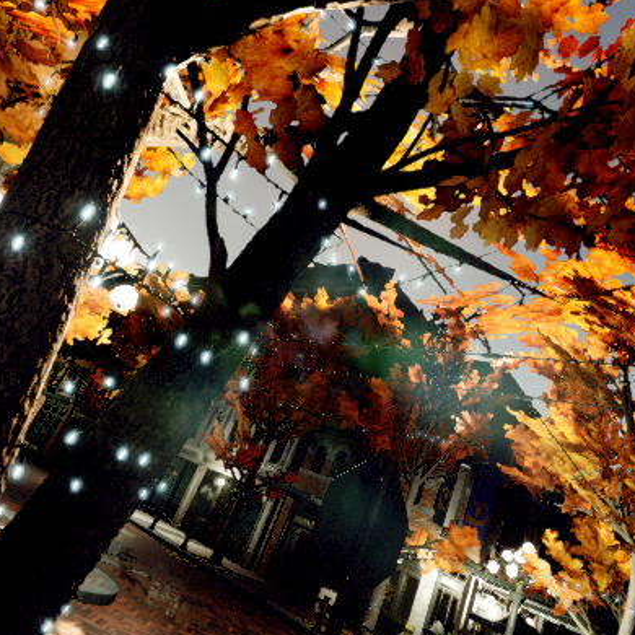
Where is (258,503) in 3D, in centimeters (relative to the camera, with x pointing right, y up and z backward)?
(-254, -775, -2150)

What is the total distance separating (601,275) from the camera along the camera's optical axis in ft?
11.6

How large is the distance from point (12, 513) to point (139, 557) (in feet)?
11.0

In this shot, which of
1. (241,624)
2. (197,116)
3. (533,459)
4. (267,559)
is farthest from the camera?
(267,559)

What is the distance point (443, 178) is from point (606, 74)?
614 millimetres

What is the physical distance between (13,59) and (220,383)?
98cm

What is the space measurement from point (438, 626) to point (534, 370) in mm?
9385

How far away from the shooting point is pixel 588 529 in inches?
472

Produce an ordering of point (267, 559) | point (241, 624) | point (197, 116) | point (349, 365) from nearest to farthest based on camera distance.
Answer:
point (197, 116), point (241, 624), point (267, 559), point (349, 365)

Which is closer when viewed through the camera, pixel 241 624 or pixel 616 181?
pixel 616 181

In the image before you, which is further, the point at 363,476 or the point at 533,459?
the point at 533,459

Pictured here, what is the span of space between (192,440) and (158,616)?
19.2 m

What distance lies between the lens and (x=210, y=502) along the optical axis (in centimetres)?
2308

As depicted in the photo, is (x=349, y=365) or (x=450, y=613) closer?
(x=450, y=613)

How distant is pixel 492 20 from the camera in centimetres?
147

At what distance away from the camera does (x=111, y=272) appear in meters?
4.64

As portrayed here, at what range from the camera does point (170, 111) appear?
4.38 ft

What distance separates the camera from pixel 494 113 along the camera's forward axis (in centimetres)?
285

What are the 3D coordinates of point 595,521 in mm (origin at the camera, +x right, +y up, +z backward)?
(5828, -4328, -11496)

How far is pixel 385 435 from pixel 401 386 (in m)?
1.48

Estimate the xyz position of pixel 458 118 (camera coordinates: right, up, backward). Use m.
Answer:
(0.41, 0.58, -1.56)

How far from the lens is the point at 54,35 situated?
257 centimetres

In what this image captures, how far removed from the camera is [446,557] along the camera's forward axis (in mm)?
14677
